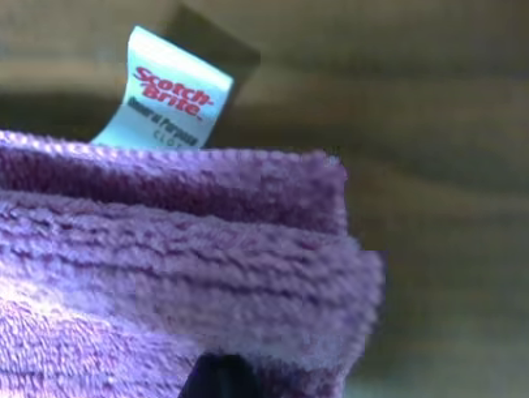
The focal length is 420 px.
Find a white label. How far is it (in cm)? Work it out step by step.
Location: (168, 112)
Edge pixels: (149, 148), (184, 50)
Size in the image = √((184 - 149)² + (148 - 50)²) = 104 px
True size ≈ 2.1 cm
Distance = focal length · true size / size in the image = 420 · 2.1 / 104 = 8.5 cm
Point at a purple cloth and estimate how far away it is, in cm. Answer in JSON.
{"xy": [34, 266], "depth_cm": 9.3}
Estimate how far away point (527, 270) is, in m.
0.085
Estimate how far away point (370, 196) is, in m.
0.088
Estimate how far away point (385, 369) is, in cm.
9.5
